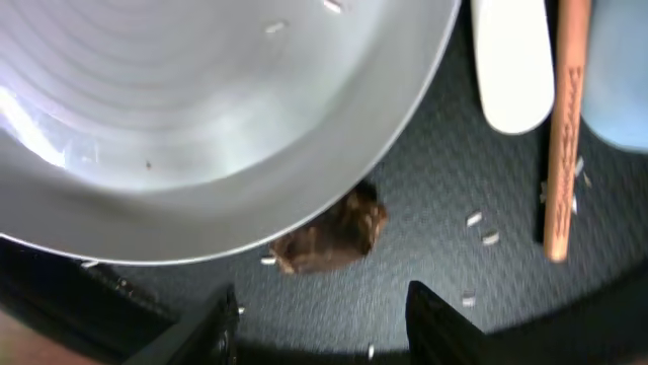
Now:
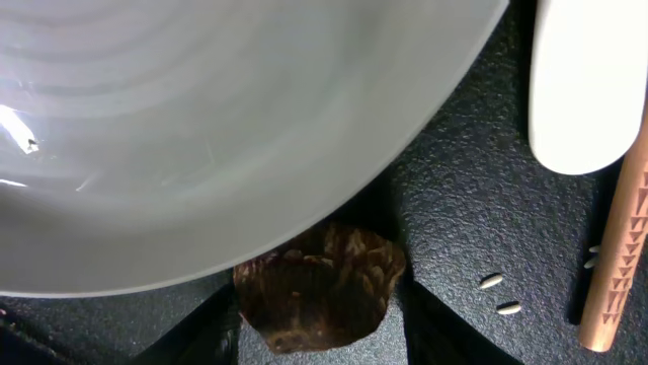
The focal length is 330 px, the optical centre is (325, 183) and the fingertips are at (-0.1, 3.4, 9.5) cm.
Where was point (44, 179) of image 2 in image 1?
[158, 190]
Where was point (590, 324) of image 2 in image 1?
[549, 242]
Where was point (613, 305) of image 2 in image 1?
[560, 222]
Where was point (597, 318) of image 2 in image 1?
[552, 233]
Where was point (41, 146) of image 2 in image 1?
[154, 167]
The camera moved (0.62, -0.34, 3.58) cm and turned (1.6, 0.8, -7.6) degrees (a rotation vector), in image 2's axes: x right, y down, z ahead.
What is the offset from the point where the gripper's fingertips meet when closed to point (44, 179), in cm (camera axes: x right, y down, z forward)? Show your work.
Match in image 1: (158, 190)
Lens distortion: small
Without the rotation = (158, 190) rotated by (-1.6, -0.8, 7.6) degrees = (152, 177)
Shift in x = 152 - 44 = 108 px
Pixels from centre = 152 - 325 = -173 px
Depth = (focal length * move right - pixels from centre * move ahead) / shift = (330 * 0.62 - (-173) * 3.58) / 108 = (204.6 - (-619.34)) / 108 = 823.94 / 108 = 7.6 cm
Right of the camera = (x - centre x) * depth / focal length = (44 - 325) * 7.6 / 330 = -6.5 cm
Down from the camera = (y - centre y) * depth / focal length = (179 - 183) * 7.6 / 330 = -0.1 cm
Offset = (right, down, depth) - fingertips = (-6.5, -0.1, 7.6) - (-0.1, 3.4, 9.5) = (-6.4, -3.5, -1.9) cm
Between the fingers? no
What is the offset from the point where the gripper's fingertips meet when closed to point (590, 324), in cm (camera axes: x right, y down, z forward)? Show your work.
Match in image 1: (549, 242)
Lens distortion: small
Without the rotation = (549, 242) rotated by (-1.6, -0.8, 7.6) degrees = (533, 280)
Shift in x = 533 - 590 = -57 px
Pixels from centre = 533 - 325 = 208 px
Depth = (focal length * move right - pixels from centre * move ahead) / shift = (330 * 0.62 - 208 * 3.58) / (-57) = (204.6 - 744.64) / (-57) = -540.04 / (-57) = 9.5 cm
Right of the camera = (x - centre x) * depth / focal length = (590 - 325) * 9.5 / 330 = 7.6 cm
Down from the camera = (y - centre y) * depth / focal length = (324 - 183) * 9.5 / 330 = 4.1 cm
Offset = (right, down, depth) - fingertips = (7.6, 4.1, 9.5) - (-0.1, 3.4, 9.5) = (7.7, 0.7, 0.0) cm
Between the fingers? no
